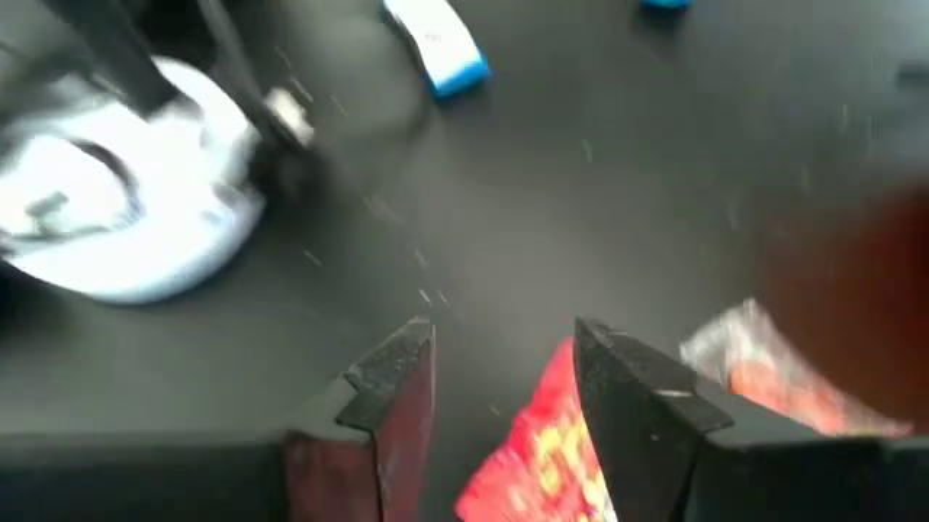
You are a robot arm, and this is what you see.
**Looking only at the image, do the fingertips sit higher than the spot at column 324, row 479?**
Yes.

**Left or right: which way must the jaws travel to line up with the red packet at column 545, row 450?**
Right.

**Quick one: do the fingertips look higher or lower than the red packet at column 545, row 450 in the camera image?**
Higher.

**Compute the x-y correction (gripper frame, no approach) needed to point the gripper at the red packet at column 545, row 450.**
Right by 0.9 inches / down by 3.3 inches.

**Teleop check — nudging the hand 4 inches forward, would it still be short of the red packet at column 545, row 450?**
No.

